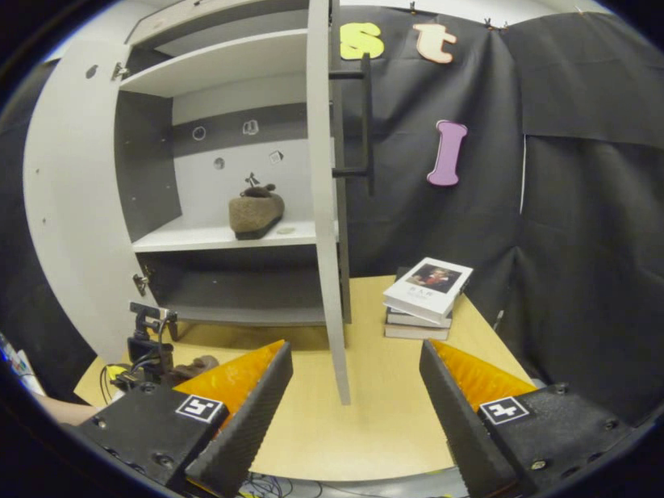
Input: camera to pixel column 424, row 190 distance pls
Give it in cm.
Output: ~91.7 centimetres
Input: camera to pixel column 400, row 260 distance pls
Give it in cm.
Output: ~102.7 centimetres
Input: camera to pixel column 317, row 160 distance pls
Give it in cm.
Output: ~17.3 centimetres
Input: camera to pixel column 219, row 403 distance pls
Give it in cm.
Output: ~7.2 centimetres
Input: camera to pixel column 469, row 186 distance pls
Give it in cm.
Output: ~89.2 centimetres
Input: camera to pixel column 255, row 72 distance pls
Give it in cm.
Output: ~51.7 centimetres
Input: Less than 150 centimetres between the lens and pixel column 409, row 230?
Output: yes
